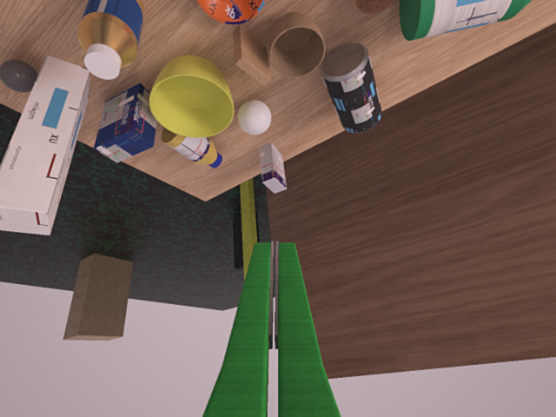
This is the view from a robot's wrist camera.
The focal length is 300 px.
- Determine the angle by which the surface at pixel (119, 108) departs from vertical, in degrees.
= 0
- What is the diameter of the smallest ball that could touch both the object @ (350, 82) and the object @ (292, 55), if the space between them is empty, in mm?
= 19
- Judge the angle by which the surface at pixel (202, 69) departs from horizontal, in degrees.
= 80
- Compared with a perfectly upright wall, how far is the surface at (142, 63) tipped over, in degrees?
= 90
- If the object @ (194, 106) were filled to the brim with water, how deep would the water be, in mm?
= 52
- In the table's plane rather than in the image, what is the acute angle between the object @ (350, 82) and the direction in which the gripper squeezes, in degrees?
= 65
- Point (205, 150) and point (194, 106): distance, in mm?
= 75
